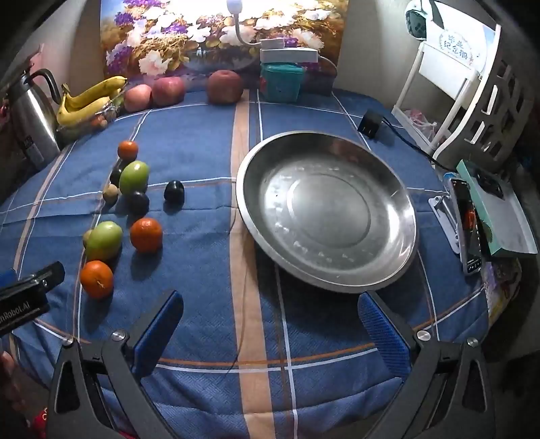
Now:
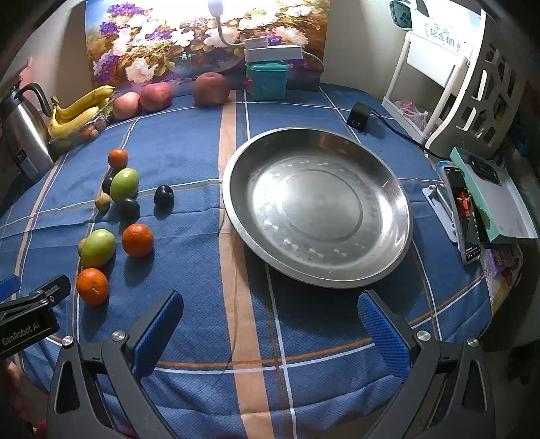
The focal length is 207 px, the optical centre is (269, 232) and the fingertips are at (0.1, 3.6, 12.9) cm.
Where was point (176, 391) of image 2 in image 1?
[180, 389]
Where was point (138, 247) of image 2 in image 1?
[147, 242]
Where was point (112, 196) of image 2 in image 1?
[120, 188]
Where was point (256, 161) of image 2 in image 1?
[269, 162]
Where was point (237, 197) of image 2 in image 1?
[249, 197]
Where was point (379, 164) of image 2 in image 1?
[389, 173]
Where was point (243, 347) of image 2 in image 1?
[249, 347]
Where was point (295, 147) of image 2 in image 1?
[307, 150]
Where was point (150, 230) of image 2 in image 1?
[159, 225]
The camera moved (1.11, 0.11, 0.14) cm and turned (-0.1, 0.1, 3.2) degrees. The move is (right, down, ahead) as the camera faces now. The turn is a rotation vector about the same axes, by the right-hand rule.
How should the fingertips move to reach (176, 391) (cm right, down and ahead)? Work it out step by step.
Match in image 1: (180, 389)
Lens distortion: too large to triangulate
Estimated depth ≈ 13.5 cm
Right of the camera ≈ -8.5 cm
Down from the camera ≈ 14.7 cm
Offset = (right, down, depth) − fingertips = (-8.5, 14.7, 13.5) − (0.1, 3.6, 12.9) = (-8.6, 11.1, 0.6) cm
Between the fingers? no
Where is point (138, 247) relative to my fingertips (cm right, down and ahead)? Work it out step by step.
Match in image 1: (147, 242)
Lens distortion: too large to triangulate
Estimated depth ≈ 18.4 cm
Right of the camera ≈ -13.5 cm
Down from the camera ≈ 1.6 cm
Offset = (right, down, depth) − fingertips = (-13.5, 1.6, 18.4) − (0.1, 3.6, 12.9) = (-13.6, -2.0, 5.5) cm
Between the fingers? no
